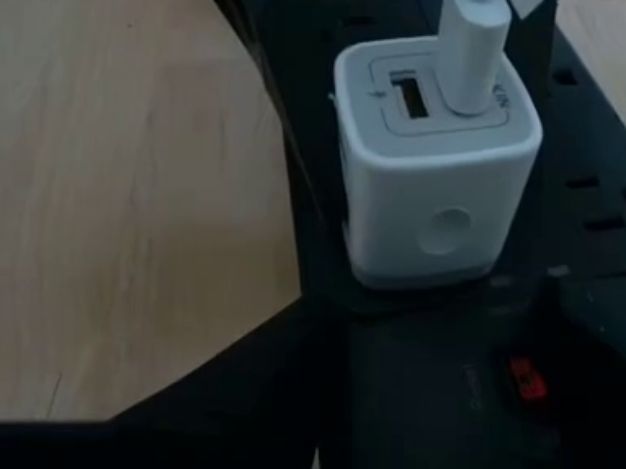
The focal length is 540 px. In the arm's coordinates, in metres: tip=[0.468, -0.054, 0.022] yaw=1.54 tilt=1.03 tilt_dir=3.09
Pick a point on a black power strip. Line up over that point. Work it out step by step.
Black power strip: pixel (623, 188)
Spot straight below the gripper: (434, 312)
Offset right in the image ≈ 0.047 m
Offset up in the image ≈ 0.033 m
Image right, in the arm's axes = (cos(yaw), sin(yaw)) = (cos(1.54), sin(1.54)) = (0.031, 1.000)
Image up, in the arm's axes = (-sin(yaw), cos(yaw)) = (-1.000, 0.031)
Move = offset right × image right + offset up × image up = 0.047 × (0.031, 1.000) + 0.033 × (-1.000, 0.031) = (-0.032, 0.048) m
New position = tip + move = (0.468, -0.054) + (-0.032, 0.048) = (0.436, -0.006) m
Length of the move = √((-0.032)² + 0.048²) = 0.058 m
Lined up before moving (within 0.02 m)? 0.058 ≥ 0.02, so no
